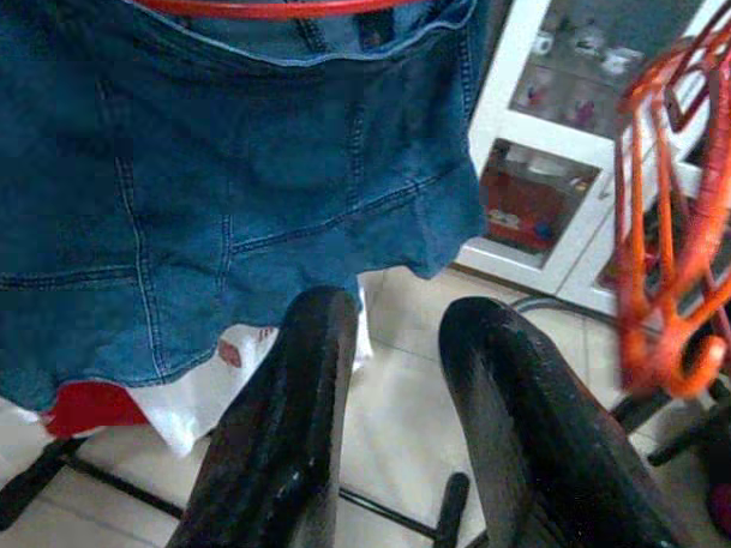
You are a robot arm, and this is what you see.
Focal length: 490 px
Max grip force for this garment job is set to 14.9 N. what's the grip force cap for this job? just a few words 14.9 N max
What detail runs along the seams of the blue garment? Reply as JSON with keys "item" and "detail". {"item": "blue garment", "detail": "visible stitching lines"}
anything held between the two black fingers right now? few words No, nothing between them
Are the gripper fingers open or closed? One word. Open
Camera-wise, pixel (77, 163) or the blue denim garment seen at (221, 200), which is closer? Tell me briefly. Looks like pixel (77, 163).
